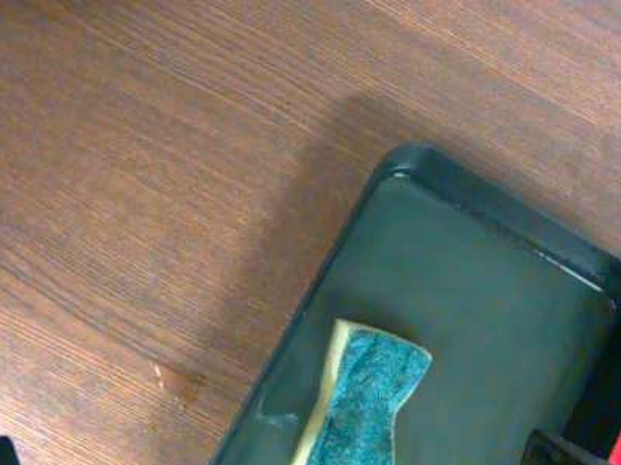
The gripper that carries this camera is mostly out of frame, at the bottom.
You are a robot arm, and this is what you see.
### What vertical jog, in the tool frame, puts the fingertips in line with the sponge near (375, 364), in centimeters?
down by 9.1 cm

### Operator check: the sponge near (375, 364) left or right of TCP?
right

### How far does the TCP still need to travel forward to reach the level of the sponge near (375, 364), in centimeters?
roughly 15.9 cm

